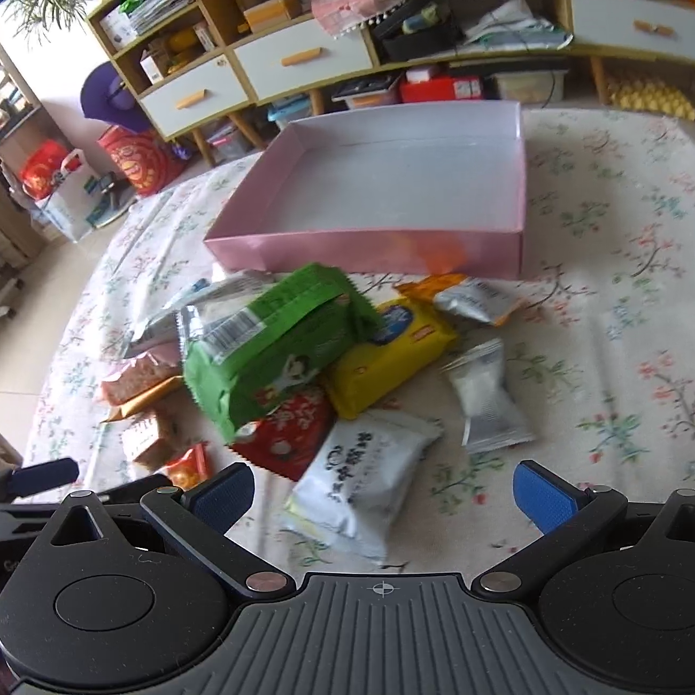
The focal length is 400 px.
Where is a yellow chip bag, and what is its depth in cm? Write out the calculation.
Pixel: (415, 336)
Opposite edges: (326, 391), (435, 311)
Size in the image = √((435 − 326)² + (391 − 311)²) = 135 px
Actual size ≈ 8.1 cm
Depth = focal length × actual size ÷ size in the image = 400 × 8.1 ÷ 135 = 24.0 cm
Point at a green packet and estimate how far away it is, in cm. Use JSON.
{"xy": [251, 358], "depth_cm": 18.3}
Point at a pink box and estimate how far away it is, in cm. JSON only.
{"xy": [417, 189], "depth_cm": 32.5}
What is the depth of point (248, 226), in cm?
34.5
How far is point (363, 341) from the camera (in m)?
0.229
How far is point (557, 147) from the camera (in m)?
0.316
